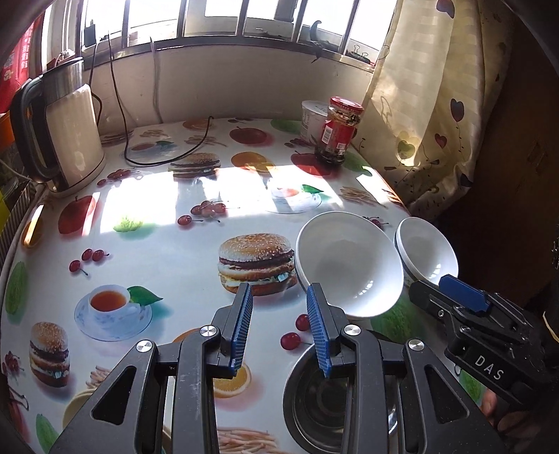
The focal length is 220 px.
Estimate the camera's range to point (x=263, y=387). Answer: Maybe 160 millimeters.
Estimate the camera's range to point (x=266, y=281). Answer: Maybe 234 millimeters.
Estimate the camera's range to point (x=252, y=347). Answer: Maybe 184 millimeters.
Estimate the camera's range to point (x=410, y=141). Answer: Maybe 446 millimeters.
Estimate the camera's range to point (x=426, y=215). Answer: Maybe 521 millimeters.
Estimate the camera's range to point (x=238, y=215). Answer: Maybe 289 millimeters.
